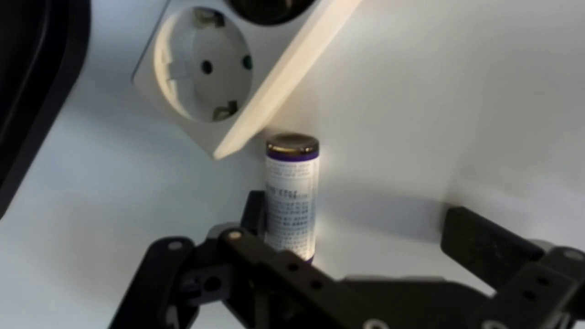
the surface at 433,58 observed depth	12.7 centimetres
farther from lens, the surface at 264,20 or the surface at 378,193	the surface at 378,193
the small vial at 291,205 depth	14.7 centimetres
